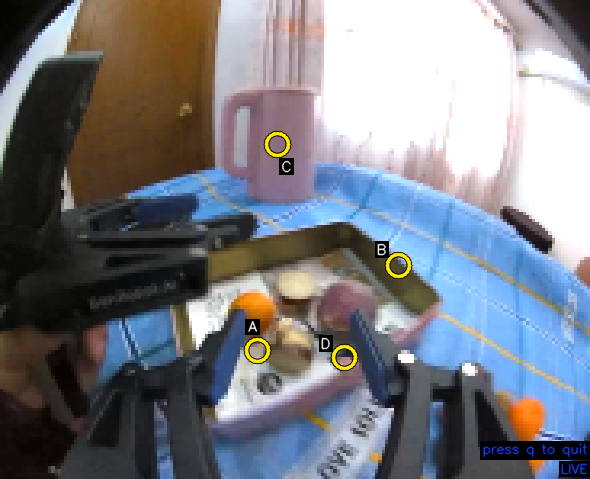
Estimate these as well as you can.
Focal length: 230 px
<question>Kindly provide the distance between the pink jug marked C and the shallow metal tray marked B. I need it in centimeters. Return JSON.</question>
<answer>{"estimate_cm": 28.0}</answer>
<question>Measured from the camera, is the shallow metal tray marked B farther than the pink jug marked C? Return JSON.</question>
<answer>{"estimate": false}</answer>
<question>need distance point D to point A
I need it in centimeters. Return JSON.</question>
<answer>{"estimate_cm": 6.9}</answer>
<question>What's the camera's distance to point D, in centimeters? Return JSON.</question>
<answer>{"estimate_cm": 16.1}</answer>
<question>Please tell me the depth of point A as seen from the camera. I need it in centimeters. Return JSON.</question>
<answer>{"estimate_cm": 16.4}</answer>
